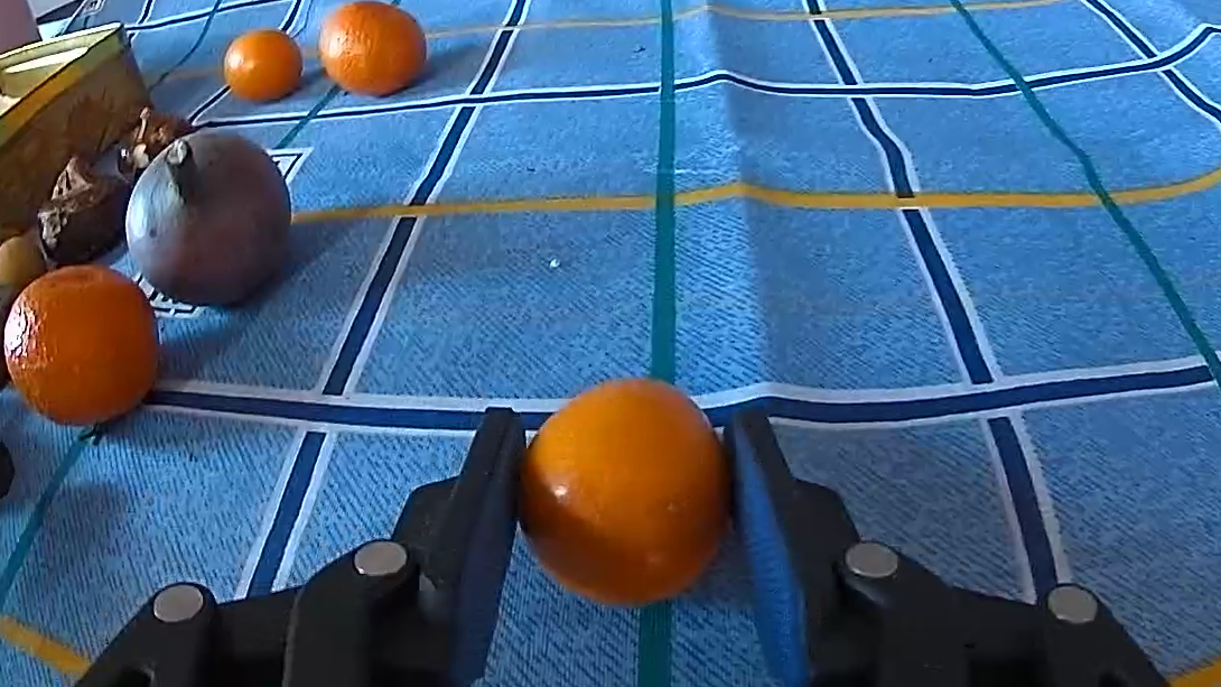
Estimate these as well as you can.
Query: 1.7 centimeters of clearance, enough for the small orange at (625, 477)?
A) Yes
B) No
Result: B) No
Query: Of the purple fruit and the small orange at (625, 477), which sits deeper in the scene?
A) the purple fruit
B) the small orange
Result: A) the purple fruit
